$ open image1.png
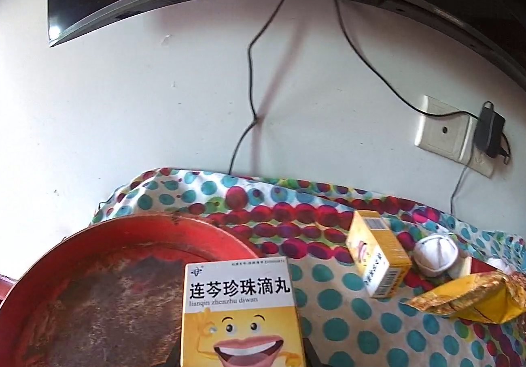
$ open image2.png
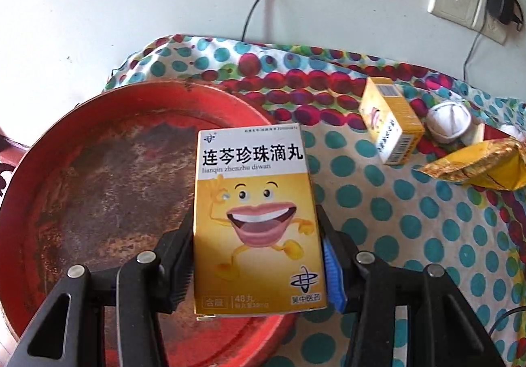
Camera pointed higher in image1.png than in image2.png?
yes
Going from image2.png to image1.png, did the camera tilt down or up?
up
